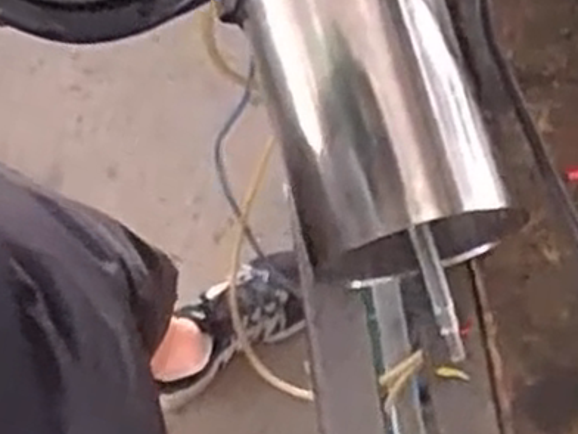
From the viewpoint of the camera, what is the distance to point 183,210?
154.3cm

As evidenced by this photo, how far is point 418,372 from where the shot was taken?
620mm

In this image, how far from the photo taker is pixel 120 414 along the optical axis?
1.697 feet

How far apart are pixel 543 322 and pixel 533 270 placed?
1.20 inches

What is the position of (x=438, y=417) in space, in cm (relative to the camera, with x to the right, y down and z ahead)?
(8.6, 11.3, 61.5)

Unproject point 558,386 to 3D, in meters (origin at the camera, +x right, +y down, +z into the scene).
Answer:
(0.154, 0.096, 0.606)

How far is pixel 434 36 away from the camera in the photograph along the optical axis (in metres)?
0.566

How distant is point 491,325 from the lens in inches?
24.49

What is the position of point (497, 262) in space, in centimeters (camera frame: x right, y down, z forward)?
(12.3, 2.6, 62.3)

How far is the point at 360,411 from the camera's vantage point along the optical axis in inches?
24.23

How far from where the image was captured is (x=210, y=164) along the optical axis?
5.058 feet

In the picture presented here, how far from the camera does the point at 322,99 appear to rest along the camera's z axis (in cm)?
58.2

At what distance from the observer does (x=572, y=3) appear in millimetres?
667
